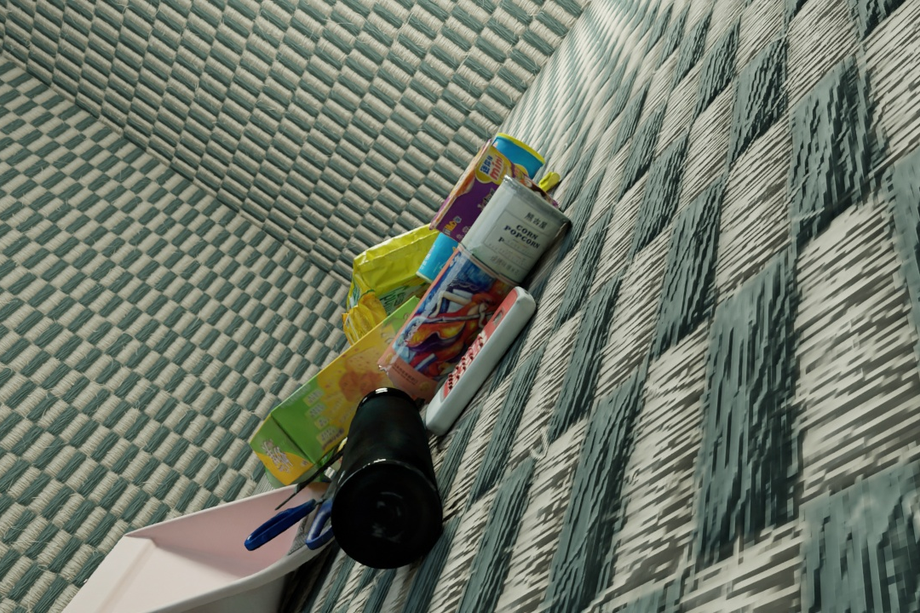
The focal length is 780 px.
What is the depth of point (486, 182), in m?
0.741
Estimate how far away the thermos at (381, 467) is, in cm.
59.1
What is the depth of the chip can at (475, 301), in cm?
72.2
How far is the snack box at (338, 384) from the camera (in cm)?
85.8
